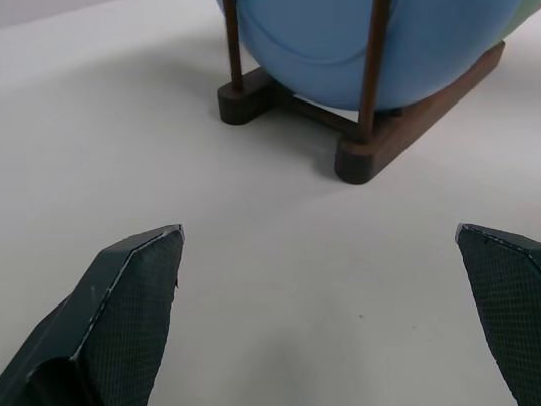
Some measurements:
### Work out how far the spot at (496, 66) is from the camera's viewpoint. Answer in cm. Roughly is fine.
32

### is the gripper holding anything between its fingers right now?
No, there's nothing between the fingers.

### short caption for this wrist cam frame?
Open gripper facing a wooden rack

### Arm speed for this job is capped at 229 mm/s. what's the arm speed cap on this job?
The arm speed is capped at 229 mm/s.

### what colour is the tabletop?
white or light grey

